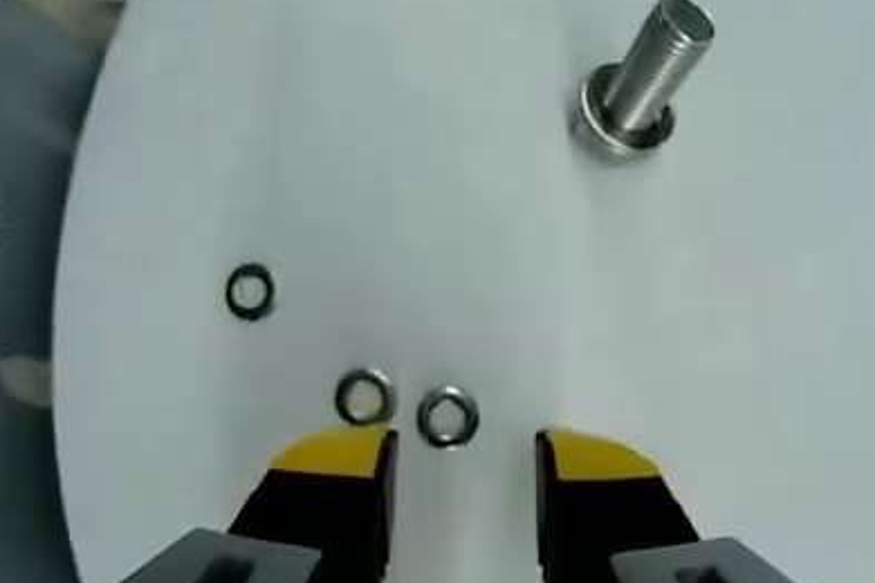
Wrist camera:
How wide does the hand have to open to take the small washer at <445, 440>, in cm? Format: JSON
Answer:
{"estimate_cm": 1.9}
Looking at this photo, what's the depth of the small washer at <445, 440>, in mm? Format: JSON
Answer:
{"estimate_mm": 138}
